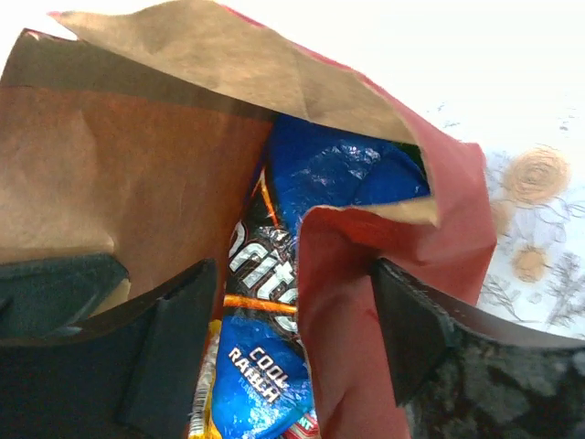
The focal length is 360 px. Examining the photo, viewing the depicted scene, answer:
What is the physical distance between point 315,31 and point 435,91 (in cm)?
29.9

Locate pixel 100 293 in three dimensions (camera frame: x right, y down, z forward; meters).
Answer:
(-0.075, 0.026, 0.135)

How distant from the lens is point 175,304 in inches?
4.04

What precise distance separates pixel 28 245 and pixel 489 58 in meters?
0.306

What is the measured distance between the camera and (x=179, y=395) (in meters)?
0.106

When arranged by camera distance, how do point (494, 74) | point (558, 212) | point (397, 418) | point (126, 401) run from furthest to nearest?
point (494, 74) → point (558, 212) → point (397, 418) → point (126, 401)

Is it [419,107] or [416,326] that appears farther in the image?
[419,107]

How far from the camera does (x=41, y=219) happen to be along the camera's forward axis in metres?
0.128

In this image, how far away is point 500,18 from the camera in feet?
0.857

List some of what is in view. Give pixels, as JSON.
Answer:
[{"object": "yellow-orange packet", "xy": [203, 389]}]

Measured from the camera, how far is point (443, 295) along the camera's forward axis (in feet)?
0.331

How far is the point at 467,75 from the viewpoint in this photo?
0.916ft

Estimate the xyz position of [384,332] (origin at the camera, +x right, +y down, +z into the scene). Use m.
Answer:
(0.033, 0.041, 0.133)

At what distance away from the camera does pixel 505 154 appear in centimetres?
24.1

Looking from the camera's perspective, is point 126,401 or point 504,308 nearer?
point 126,401

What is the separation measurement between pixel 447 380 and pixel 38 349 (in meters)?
0.077

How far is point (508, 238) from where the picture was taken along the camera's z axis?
23.0 centimetres

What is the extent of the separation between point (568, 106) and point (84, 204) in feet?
0.864
